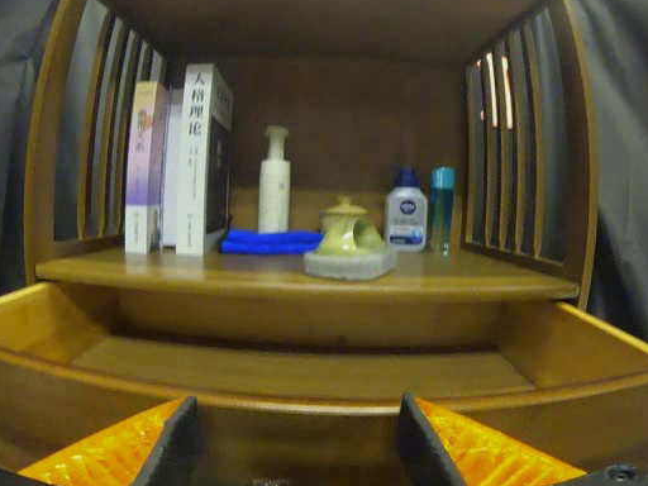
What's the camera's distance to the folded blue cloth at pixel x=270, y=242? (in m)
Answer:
0.522m
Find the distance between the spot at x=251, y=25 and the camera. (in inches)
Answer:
20.5in
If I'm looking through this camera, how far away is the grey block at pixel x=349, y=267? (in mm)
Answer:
367mm
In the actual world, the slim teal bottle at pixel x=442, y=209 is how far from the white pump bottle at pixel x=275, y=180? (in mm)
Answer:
249mm
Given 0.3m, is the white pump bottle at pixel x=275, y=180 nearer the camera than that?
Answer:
No
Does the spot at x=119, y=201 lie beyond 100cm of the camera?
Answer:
No
